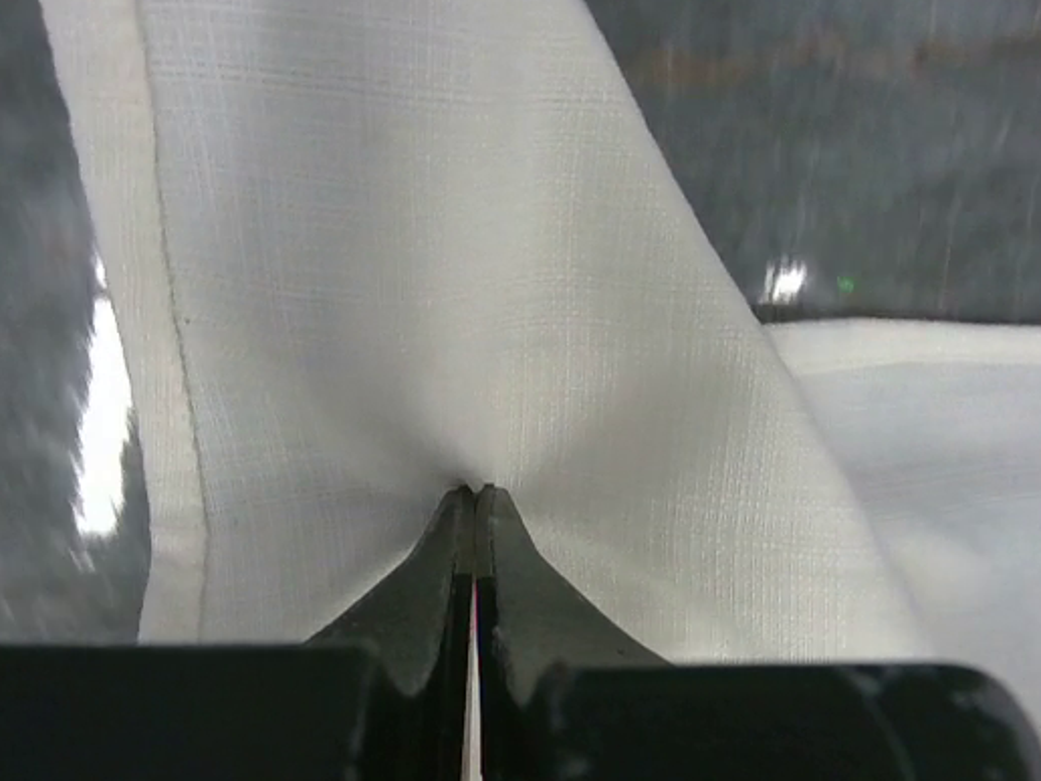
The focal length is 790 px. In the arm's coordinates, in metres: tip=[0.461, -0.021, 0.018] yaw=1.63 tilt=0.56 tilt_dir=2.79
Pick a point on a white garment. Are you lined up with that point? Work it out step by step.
White garment: pixel (414, 265)
Going straight down, the gripper lands at: (472, 498)
Gap right in the image ≈ -0.009 m
Gap up in the image ≈ 0.047 m
Image right, in the arm's axes = (cos(yaw), sin(yaw)) = (cos(1.63), sin(1.63)) = (-0.059, 0.998)
Image up, in the arm's axes = (-sin(yaw), cos(yaw)) = (-0.998, -0.059)
Move = gap right · image right + gap up · image up = -0.009 · (-0.059, 0.998) + 0.047 · (-0.998, -0.059) = (-0.046, -0.012) m
New position = tip + move = (0.461, -0.021) + (-0.046, -0.012) = (0.415, -0.033) m
Distance to move = √((-0.046)² + (-0.012)²) = 0.048 m
Lined up (within 0.02 m)? 0.048 ≥ 0.02, so no
